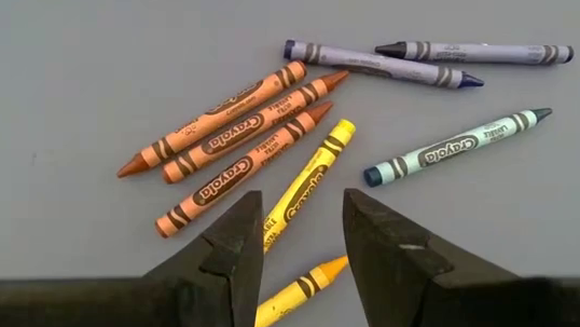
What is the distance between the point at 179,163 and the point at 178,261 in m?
0.09

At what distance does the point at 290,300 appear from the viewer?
14.1cm

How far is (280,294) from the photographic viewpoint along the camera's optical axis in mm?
143

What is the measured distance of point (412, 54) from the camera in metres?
0.16

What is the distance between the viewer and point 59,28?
0.15m

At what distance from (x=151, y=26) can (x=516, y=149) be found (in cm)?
17.6

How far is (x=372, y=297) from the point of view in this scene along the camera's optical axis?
0.280 feet

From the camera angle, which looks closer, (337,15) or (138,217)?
(138,217)

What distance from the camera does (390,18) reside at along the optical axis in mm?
168

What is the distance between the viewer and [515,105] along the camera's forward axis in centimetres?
17.0

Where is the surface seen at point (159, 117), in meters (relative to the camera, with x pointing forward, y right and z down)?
(0.150, -0.057, -0.020)

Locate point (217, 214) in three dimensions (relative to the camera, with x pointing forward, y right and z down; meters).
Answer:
(0.147, -0.031, 0.021)

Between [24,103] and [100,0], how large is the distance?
0.187 ft

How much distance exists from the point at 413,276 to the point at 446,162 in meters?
0.11

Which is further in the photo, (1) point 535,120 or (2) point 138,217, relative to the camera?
(1) point 535,120

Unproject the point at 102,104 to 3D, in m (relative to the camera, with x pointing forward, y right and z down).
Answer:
(0.147, -0.082, -0.026)

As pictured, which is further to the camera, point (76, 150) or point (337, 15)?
point (337, 15)

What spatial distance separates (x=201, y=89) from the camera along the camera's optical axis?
15.3 centimetres

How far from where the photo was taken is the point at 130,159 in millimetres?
146

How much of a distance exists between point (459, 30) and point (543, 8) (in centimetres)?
4.6

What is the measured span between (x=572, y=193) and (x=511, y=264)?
45mm
